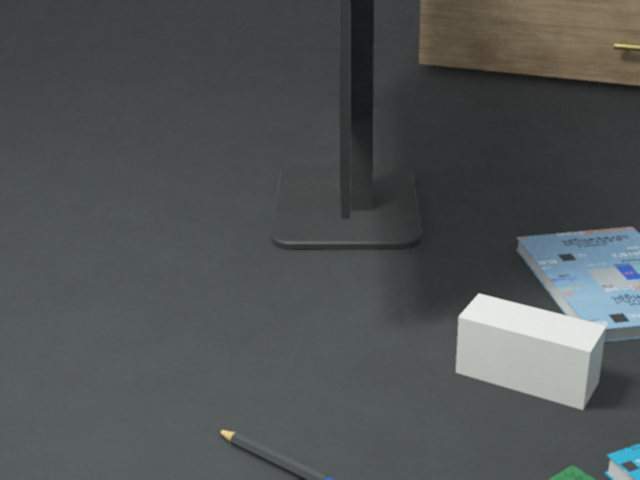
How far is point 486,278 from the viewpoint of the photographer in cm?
102.1

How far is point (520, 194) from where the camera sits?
1211mm

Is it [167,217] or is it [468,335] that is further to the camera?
[167,217]

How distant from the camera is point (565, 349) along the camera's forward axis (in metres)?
0.80

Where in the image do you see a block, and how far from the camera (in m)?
[530,350], 0.820 m

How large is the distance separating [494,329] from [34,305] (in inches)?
18.07

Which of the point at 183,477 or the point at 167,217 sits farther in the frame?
the point at 167,217

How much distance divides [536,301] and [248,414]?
32.7cm

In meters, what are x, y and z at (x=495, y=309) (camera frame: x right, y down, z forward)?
(0.152, 0.060, 0.854)

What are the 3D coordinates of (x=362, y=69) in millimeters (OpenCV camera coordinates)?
(46, -186, 1077)

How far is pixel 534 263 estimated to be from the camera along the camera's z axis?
3.379ft

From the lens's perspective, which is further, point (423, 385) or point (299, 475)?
point (423, 385)

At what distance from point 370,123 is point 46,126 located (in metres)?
0.58

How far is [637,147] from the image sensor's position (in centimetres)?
134.5

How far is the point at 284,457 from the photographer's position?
0.75 m

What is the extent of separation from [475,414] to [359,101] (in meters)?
0.42

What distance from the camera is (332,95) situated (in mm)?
1569

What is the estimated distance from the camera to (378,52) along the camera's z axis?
1786 millimetres
